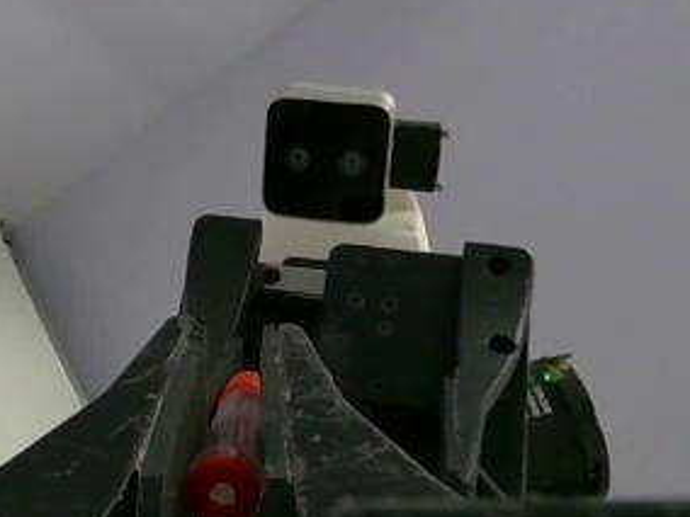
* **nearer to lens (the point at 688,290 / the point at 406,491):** point at 406,491
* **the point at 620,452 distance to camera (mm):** 829
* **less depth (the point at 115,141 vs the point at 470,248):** point at 470,248
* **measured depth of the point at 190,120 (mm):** 1056
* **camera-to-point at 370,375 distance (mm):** 277
